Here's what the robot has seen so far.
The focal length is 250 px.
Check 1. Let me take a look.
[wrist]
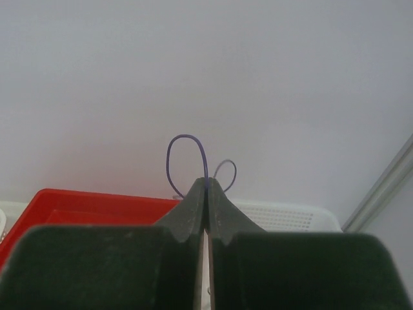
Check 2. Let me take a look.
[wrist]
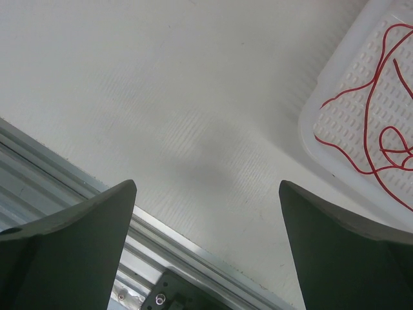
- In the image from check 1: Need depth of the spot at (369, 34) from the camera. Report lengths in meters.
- Roughly 0.392 m from the viewpoint.
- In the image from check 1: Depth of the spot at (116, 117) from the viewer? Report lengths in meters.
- Somewhere near 0.510 m.
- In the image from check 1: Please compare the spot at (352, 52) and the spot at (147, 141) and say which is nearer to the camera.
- The spot at (352, 52), by the look of it.
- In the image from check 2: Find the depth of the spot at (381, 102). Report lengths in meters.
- The depth is 0.327 m.
